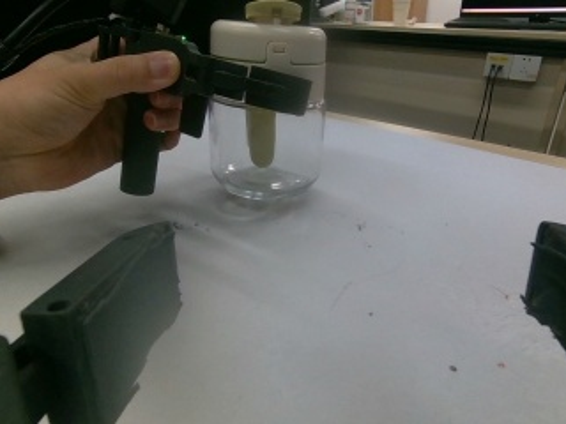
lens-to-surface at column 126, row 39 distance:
22.5 centimeters.
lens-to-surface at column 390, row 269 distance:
22.5 centimeters.
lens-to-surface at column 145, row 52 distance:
22.0 centimeters.
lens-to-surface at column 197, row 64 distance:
20.9 centimeters.
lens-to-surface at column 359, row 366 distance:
16.7 centimeters.
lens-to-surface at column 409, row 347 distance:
17.4 centimeters.
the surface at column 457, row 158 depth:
38.2 centimeters.
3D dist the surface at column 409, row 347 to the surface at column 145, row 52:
20.8 centimeters.
